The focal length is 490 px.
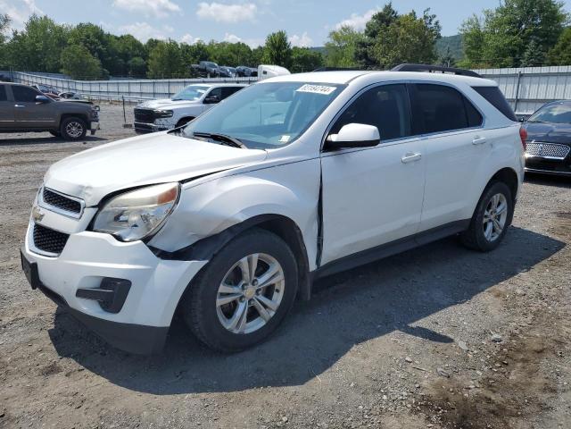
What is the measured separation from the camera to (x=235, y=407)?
2686 mm

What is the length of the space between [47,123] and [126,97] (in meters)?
25.0

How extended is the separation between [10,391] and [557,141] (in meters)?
9.44

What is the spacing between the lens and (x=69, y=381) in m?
2.90

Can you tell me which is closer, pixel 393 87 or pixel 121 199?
pixel 121 199

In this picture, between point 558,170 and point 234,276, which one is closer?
point 234,276

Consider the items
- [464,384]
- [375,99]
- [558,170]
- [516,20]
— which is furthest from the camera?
[516,20]

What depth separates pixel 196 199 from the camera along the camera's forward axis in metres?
2.83

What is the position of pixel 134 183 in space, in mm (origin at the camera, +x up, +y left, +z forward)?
(180, 885, 2840)

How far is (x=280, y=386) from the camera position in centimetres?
289

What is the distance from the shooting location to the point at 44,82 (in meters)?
60.5

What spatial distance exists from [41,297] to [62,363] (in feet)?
3.56

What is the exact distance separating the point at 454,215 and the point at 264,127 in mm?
2135

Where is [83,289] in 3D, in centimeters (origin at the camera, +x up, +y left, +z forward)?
(-42, 114, 275)

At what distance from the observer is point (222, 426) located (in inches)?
100.0

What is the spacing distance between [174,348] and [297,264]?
39.7 inches

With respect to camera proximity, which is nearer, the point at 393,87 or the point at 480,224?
the point at 393,87

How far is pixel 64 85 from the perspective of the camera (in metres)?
53.8

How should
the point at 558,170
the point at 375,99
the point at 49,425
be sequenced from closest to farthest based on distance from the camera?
the point at 49,425 < the point at 375,99 < the point at 558,170

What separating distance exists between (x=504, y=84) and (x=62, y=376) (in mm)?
19826

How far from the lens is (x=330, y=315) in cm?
378

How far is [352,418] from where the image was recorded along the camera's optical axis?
264 cm

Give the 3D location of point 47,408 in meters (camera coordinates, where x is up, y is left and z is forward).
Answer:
(-1.06, 1.30, 2.66)
